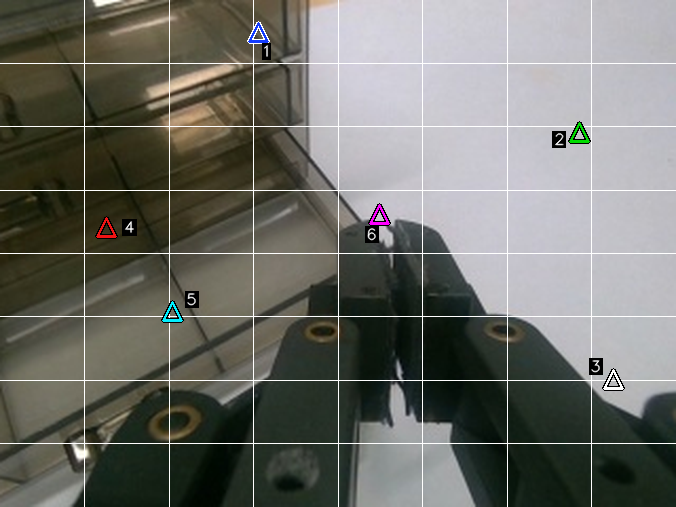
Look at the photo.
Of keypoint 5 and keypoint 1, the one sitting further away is keypoint 5.
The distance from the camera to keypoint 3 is 182 millimeters.
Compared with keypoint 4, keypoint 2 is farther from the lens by 61 millimeters.
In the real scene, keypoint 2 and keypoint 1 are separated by 202 millimeters, point to point.
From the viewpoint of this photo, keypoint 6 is 225 millimeters away.
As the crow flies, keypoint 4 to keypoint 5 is 55 millimeters.
